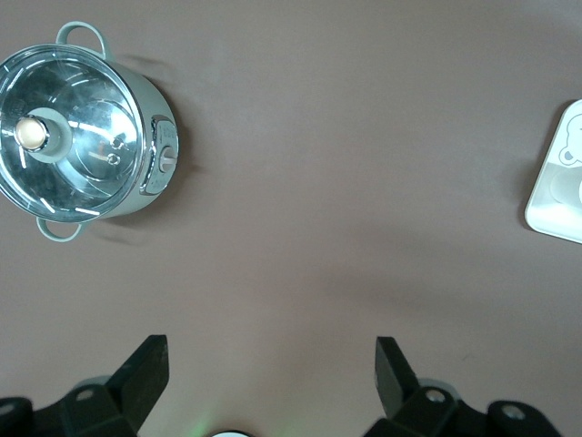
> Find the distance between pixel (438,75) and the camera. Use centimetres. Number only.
57.0
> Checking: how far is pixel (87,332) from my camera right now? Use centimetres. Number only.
67.9
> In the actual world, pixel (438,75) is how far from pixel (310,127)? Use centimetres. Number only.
22.4
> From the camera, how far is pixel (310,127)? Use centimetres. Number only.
59.4
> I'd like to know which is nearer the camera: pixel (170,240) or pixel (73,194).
pixel (73,194)
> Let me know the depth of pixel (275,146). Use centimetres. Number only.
60.3
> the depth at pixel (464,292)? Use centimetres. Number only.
62.3
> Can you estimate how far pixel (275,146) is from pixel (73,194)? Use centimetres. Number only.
33.4
